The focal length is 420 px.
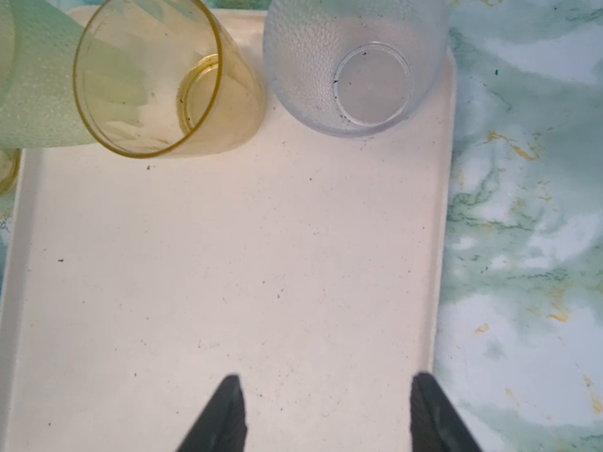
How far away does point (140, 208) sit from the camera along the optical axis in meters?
0.273

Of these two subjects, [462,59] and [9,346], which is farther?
[9,346]

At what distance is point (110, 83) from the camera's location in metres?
0.205

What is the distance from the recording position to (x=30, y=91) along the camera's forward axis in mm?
184

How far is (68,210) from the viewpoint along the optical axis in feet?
0.940

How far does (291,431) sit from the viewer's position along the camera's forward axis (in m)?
0.255

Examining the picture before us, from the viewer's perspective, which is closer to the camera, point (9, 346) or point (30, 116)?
point (30, 116)

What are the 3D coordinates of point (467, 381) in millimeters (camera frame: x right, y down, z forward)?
(88, 75, 230)

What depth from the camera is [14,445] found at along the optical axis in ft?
1.006

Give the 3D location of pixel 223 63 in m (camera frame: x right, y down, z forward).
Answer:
(-0.032, -0.065, 0.170)

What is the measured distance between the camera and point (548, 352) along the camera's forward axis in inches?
8.63

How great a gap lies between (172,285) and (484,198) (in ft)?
0.622

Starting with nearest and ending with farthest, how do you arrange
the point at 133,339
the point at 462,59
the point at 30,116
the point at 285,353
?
the point at 30,116
the point at 462,59
the point at 285,353
the point at 133,339

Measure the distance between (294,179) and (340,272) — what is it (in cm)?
5.6

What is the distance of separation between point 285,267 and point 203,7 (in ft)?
0.458

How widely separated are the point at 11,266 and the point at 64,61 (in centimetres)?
15.7

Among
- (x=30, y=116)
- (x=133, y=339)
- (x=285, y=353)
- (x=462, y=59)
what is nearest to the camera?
(x=30, y=116)

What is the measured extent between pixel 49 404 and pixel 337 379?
0.628ft

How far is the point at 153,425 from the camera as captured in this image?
0.279 m

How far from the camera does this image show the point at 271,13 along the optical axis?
161 mm

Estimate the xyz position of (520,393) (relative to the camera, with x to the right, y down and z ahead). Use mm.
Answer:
(113, 79, 224)

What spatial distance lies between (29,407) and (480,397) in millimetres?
281

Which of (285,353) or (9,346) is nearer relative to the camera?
(285,353)
